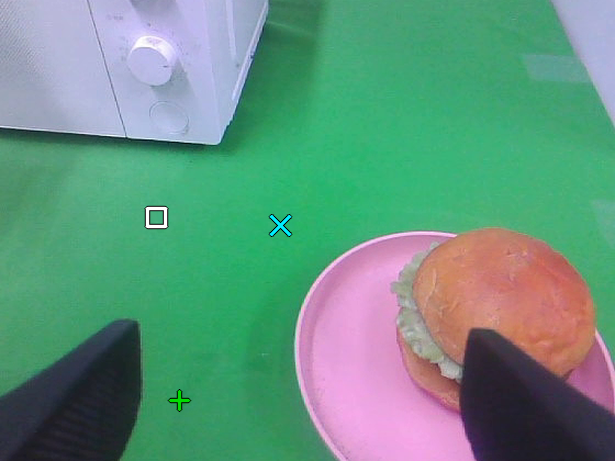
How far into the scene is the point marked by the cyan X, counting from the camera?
Its depth is about 471 mm.

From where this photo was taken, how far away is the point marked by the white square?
Approximately 477 mm.

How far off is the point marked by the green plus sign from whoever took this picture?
It's 368 mm away.

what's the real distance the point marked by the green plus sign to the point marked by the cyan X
roughly 167 mm

